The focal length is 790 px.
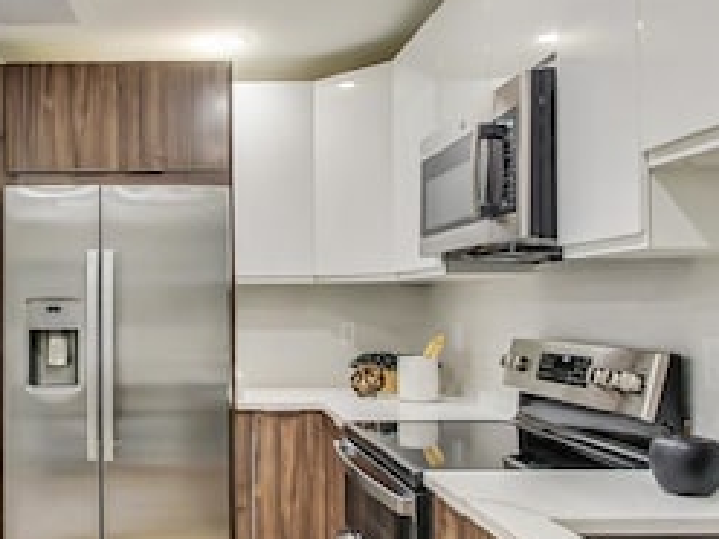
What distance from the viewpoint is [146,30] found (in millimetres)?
3332

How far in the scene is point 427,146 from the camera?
277 cm

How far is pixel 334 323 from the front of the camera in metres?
4.08

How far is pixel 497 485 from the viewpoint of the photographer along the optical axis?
1.80m

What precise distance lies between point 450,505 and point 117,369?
1820 millimetres

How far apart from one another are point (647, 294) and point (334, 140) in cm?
184

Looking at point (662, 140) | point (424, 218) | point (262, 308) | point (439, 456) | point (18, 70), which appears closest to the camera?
point (662, 140)

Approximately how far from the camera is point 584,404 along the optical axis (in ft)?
7.62

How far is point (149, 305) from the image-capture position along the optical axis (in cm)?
320

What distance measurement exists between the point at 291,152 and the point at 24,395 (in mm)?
1658

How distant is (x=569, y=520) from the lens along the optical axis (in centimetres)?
153

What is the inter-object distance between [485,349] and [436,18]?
1.30m

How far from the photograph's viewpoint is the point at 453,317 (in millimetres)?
3838

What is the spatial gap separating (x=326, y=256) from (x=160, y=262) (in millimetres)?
830

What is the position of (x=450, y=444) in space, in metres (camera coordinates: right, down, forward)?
(0.25, 0.52, 2.38)

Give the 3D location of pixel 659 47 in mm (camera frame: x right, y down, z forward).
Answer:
(533, -402, 1693)

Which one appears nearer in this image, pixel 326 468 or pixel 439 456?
pixel 439 456

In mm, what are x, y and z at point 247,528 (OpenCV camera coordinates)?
(-489, 1127, 3304)

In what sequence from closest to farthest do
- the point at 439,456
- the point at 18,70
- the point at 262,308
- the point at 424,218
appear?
the point at 439,456 → the point at 424,218 → the point at 18,70 → the point at 262,308

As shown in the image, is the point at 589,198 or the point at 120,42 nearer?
the point at 589,198

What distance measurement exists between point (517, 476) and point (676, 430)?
1.38 feet

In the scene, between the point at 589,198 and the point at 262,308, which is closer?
the point at 589,198

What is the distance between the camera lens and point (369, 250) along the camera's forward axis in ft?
12.1
